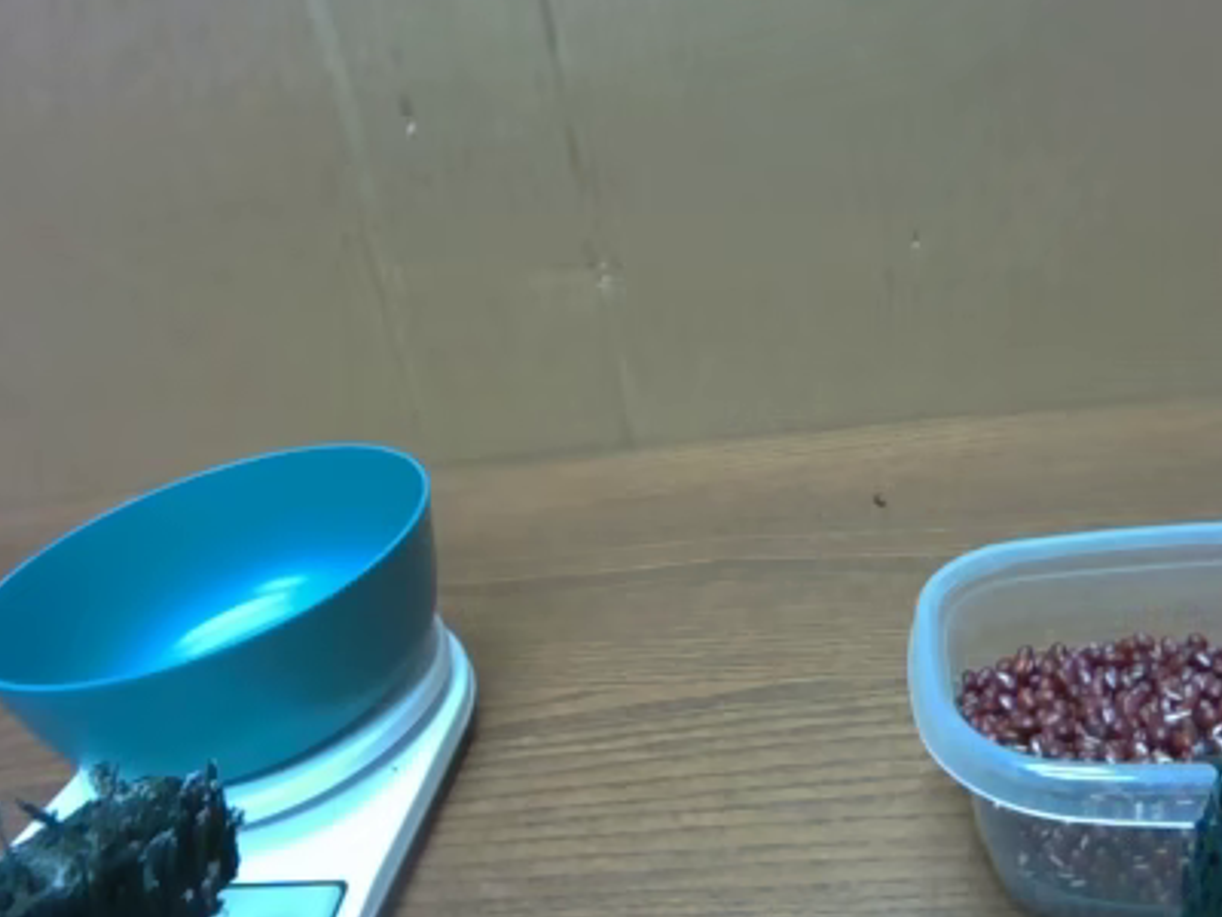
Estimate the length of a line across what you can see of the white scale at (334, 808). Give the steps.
Real size ≈ 6.6 cm
Edge pixels: (233, 782), (405, 861)
Size in the image = √((405 - 233)² + (861 - 782)²) = 189 px
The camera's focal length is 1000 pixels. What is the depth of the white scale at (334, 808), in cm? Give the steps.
Distance = focal length · real size / size in the image = 1000 · 6.6 / 189 = 34.9 cm
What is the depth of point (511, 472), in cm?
65.4
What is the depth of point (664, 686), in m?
0.421
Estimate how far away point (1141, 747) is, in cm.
29.1
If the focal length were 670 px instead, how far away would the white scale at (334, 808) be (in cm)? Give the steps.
Distance = focal length · real size / size in the image = 670 · 6.6 / 189 = 23.4 cm
